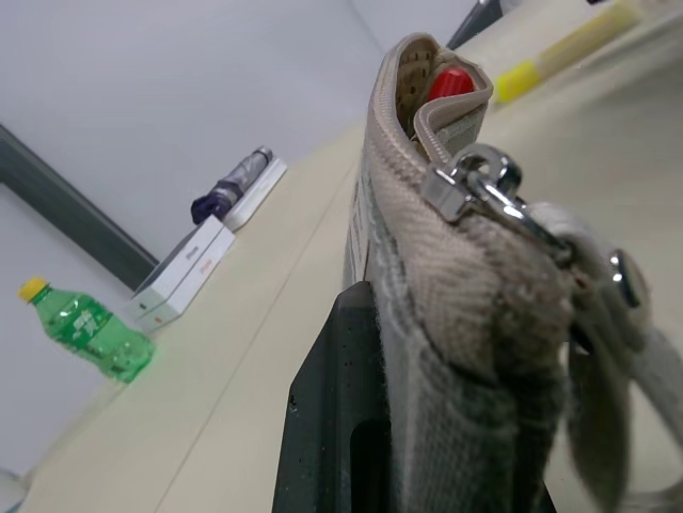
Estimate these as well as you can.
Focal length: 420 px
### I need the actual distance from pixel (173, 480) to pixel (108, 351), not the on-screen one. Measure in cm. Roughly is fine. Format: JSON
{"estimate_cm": 24}

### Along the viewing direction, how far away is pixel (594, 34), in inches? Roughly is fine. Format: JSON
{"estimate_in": 12}

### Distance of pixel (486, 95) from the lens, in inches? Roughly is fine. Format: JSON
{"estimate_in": 5}

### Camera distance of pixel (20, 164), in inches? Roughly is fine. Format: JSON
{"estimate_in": 30}

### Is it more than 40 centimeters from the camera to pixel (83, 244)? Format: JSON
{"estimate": true}

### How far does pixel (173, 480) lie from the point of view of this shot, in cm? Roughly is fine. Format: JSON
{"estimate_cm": 27}

